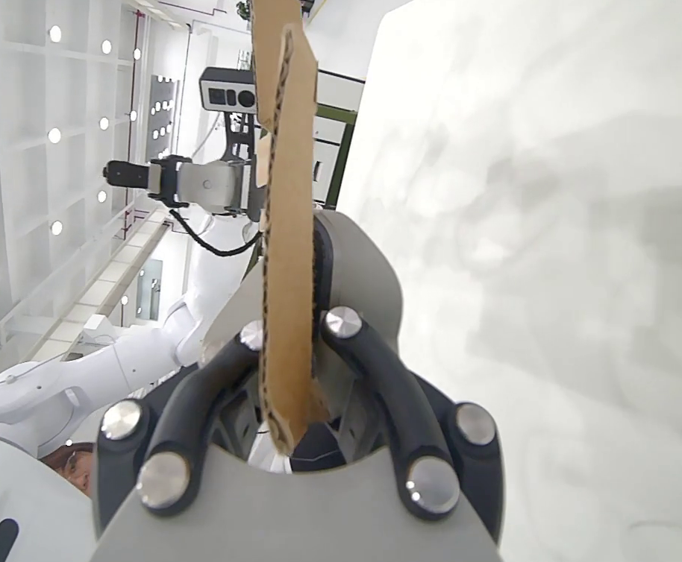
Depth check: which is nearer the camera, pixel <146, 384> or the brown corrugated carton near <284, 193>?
brown corrugated carton near <284, 193>

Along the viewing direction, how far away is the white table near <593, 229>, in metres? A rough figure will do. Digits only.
0.21

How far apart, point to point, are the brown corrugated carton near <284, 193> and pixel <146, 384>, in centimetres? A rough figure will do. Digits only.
65

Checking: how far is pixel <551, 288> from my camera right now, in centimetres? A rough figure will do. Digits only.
24

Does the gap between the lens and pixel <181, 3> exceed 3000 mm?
Yes

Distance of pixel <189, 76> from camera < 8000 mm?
Yes

